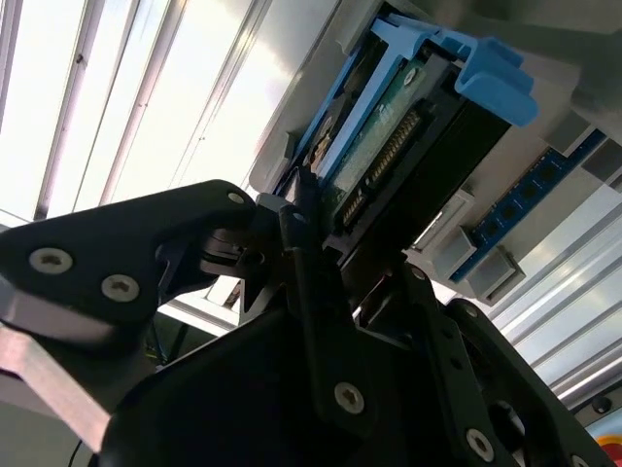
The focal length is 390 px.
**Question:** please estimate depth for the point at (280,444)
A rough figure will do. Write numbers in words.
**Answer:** sixty millimetres

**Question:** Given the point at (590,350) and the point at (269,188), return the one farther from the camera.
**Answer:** the point at (590,350)

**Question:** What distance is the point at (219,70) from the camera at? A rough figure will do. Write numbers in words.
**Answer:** two hundred thirty-two millimetres

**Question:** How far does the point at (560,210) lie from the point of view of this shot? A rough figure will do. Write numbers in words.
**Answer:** two hundred sixty-nine millimetres

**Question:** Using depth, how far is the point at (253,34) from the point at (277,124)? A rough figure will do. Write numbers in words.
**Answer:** fifty-three millimetres

